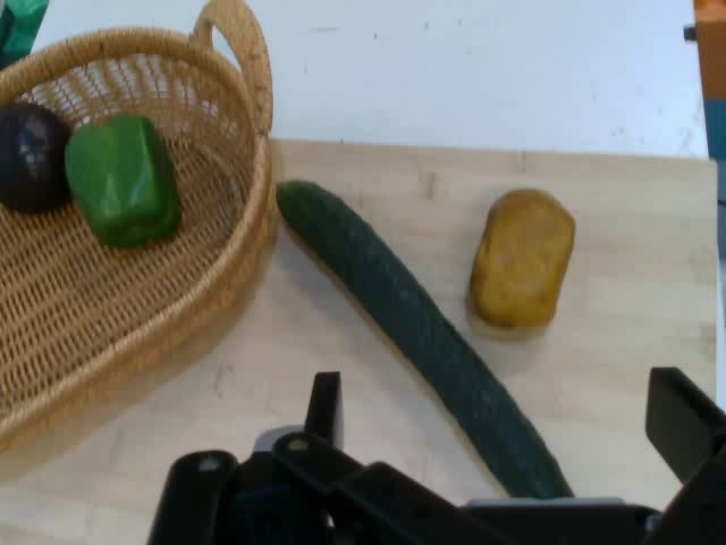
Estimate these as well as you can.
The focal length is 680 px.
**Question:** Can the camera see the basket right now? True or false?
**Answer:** True.

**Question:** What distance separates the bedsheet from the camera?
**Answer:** Not in the image.

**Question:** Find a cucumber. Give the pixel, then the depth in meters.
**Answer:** (420, 329), 0.42m

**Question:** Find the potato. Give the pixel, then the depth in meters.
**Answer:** (523, 259), 0.41m

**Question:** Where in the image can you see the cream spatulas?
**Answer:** Not visible.

